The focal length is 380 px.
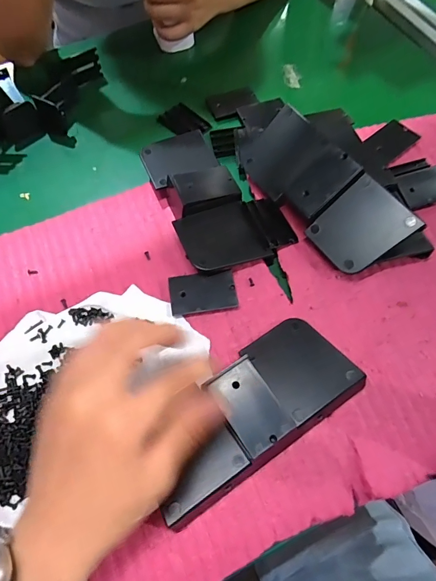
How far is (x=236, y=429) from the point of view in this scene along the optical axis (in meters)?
0.253

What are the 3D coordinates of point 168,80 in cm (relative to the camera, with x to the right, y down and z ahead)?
(-6.1, -25.6, 46.6)

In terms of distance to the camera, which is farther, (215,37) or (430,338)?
(215,37)

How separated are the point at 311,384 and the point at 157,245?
0.595ft

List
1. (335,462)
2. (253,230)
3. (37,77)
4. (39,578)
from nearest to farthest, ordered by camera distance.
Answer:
(39,578) < (335,462) < (253,230) < (37,77)

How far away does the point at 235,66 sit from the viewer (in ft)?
1.608

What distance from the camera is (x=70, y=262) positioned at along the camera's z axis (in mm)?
349

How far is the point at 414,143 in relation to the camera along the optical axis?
0.397 meters

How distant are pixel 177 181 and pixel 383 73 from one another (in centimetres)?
31.2

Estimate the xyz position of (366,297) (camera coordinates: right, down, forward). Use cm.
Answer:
(12.5, 0.6, 32.2)

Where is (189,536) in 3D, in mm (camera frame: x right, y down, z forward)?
(-19, 162, 252)

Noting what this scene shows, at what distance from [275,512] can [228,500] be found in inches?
1.26

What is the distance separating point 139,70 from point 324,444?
1.542ft

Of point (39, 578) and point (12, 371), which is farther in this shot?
point (12, 371)

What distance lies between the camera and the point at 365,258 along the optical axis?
1.046ft

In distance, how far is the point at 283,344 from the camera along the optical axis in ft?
0.983

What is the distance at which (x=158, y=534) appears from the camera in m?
0.254

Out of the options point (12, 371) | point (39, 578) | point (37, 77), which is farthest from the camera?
point (37, 77)

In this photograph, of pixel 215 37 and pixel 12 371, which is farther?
pixel 215 37

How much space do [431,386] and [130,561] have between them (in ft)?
0.802

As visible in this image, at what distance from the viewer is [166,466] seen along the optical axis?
8.17 inches

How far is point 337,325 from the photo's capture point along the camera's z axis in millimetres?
313

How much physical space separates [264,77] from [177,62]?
4.46 inches
